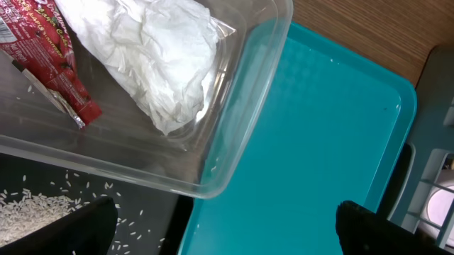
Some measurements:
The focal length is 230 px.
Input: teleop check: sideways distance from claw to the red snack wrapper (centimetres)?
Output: Left by 16.2 cm
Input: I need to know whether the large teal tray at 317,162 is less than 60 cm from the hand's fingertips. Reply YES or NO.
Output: YES
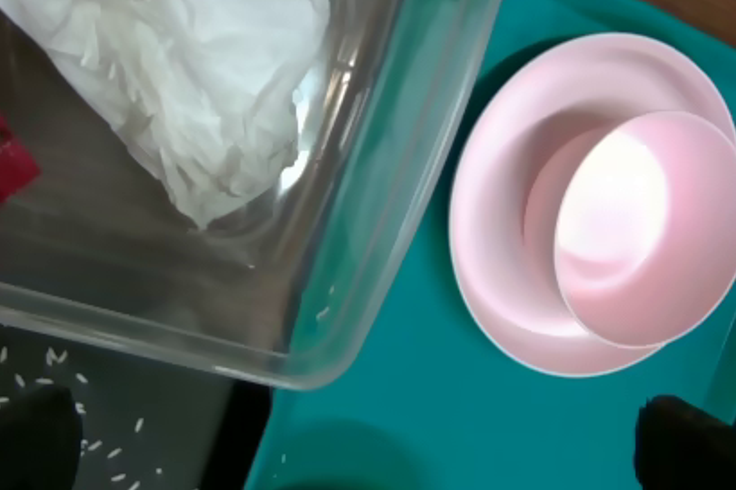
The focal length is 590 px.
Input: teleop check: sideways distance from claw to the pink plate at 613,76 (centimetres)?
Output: Right by 13.7 cm
